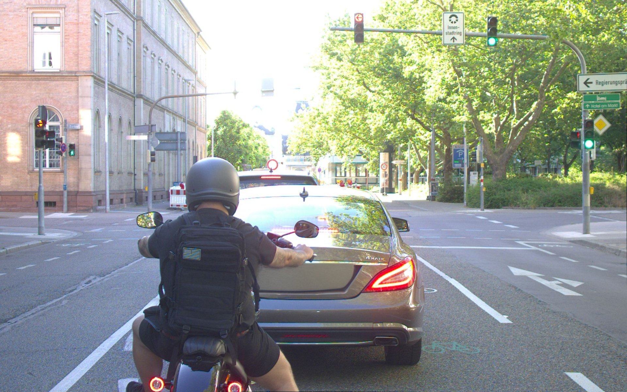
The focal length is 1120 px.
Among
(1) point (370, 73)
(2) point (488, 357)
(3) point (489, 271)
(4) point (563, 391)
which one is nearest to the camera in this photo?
(4) point (563, 391)

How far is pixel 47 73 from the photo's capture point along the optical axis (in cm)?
4825

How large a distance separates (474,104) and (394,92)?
16.0 meters

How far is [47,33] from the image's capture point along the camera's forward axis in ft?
159

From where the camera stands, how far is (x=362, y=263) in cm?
806

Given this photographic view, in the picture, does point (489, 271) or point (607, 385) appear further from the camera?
point (489, 271)

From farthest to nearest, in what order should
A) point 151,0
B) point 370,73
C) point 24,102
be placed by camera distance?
point 370,73 > point 151,0 > point 24,102

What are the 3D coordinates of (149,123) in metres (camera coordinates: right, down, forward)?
(-8.78, -3.70, 60.77)

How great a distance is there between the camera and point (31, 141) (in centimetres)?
4840

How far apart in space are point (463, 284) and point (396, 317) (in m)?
8.19

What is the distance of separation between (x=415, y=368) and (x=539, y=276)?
9.35 metres

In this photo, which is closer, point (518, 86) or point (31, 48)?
point (31, 48)

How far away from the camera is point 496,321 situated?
12.0 m

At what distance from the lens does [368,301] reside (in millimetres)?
7941

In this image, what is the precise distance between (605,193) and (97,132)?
23376 mm

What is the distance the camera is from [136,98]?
189 ft

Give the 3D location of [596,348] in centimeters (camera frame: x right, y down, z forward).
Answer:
(259, 142, 1018)

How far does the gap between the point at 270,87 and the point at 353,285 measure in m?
44.3

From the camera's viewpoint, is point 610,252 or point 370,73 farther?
point 370,73

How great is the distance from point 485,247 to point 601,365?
1566cm

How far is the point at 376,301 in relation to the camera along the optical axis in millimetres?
7935

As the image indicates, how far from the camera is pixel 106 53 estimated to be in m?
50.7

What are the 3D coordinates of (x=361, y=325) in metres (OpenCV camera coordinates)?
(0.35, 0.93, 7.87)
